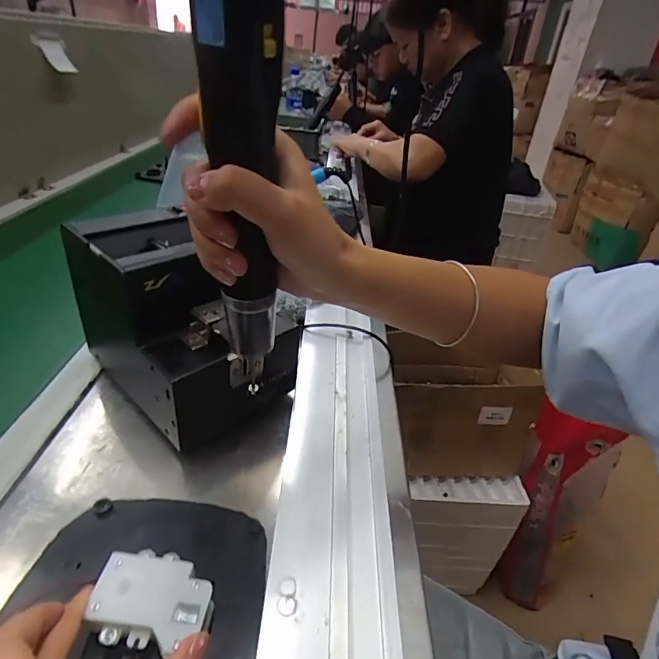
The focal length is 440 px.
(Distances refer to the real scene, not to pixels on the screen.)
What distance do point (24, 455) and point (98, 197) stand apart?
0.56 metres

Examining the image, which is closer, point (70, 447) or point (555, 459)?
point (70, 447)

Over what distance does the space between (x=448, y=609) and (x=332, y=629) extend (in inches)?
10.33

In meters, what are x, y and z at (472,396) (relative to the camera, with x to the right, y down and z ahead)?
(0.254, 0.119, 0.782)

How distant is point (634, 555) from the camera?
1.01 m

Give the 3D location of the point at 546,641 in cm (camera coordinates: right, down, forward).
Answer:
(46.3, 66.7, 93.8)

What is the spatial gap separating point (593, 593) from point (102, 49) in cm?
171.0

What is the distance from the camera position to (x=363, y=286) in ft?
0.93

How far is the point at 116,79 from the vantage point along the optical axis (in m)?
1.10

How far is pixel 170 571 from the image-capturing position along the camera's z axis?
0.25 m

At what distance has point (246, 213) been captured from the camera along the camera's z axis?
0.23 m

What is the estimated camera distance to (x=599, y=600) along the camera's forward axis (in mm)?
995

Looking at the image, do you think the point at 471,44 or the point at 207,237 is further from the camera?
the point at 471,44

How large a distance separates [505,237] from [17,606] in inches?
76.91

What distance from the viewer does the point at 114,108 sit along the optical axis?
46.64 inches

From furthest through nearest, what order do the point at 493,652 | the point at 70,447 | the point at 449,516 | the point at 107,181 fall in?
1. the point at 449,516
2. the point at 107,181
3. the point at 493,652
4. the point at 70,447

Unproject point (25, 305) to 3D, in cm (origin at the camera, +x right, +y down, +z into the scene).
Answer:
(-52.1, -4.2, 75.4)

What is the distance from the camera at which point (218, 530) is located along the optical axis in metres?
0.30

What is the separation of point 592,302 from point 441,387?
494mm

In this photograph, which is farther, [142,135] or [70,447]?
[142,135]

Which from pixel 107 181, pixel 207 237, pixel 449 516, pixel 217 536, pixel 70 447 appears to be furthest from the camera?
pixel 449 516

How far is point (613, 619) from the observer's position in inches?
38.41

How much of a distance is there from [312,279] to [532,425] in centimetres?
73.0
